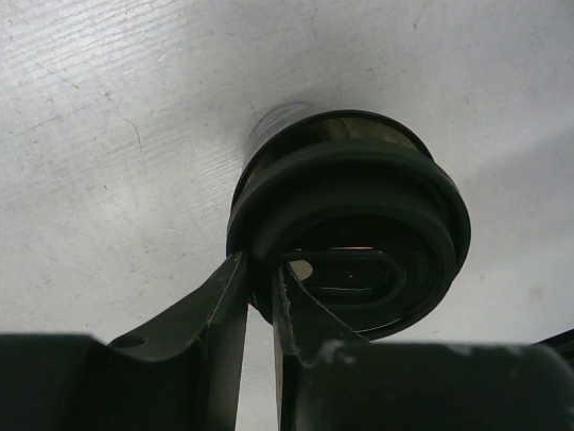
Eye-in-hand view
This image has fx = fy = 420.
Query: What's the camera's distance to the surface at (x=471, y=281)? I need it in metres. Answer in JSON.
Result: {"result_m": 0.327}
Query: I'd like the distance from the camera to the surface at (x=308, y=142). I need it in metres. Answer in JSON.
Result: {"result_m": 0.148}
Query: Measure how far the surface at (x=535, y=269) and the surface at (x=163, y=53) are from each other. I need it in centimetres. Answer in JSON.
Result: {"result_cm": 31.2}
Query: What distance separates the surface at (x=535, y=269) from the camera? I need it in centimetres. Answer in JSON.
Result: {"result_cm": 33.2}
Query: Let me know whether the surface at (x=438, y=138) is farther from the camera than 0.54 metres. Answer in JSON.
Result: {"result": false}
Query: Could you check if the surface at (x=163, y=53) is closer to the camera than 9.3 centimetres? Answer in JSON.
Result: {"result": false}
